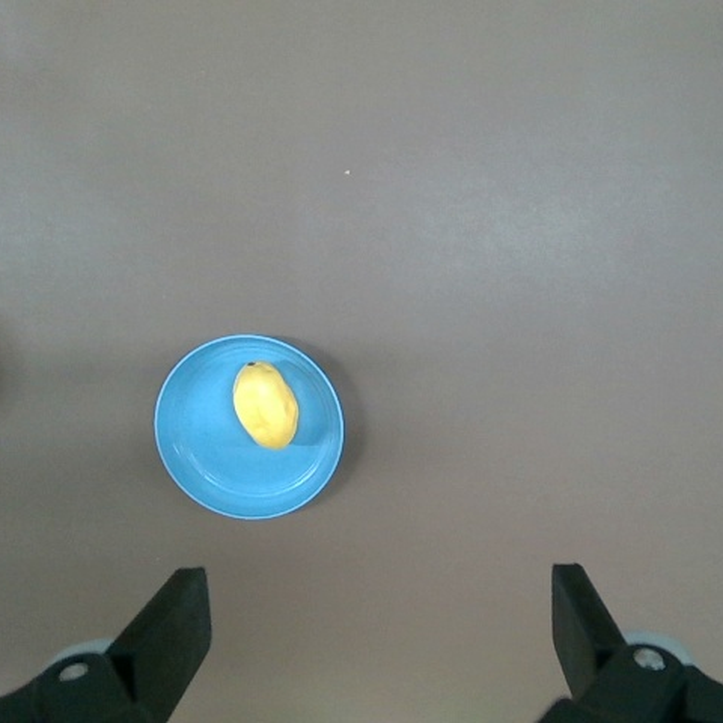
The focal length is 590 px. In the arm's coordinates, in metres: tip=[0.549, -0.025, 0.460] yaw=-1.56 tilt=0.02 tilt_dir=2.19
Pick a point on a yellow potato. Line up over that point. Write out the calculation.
Yellow potato: at (267, 407)
Spot straight below the gripper: (411, 365)
Error right in the picture ≈ -0.136 m
Error up in the picture ≈ -0.031 m
Picture right, in the arm's axes = (cos(yaw), sin(yaw)) = (cos(-1.56), sin(-1.56)) = (0.011, -1.000)
Picture up, in the arm's axes = (-sin(yaw), cos(yaw)) = (1.000, 0.011)
Move = error right · picture right + error up · picture up = -0.136 · (0.011, -1.000) + (-0.031) · (1.000, 0.011) = (-0.032, 0.136) m
Goal = tip + move = (0.549, -0.025) + (-0.032, 0.136) = (0.517, 0.111) m
Length of the move = √((-0.032)² + 0.136²) = 0.140 m
Lined up before moving (within 0.02 m)? 0.140 ≥ 0.02, so no
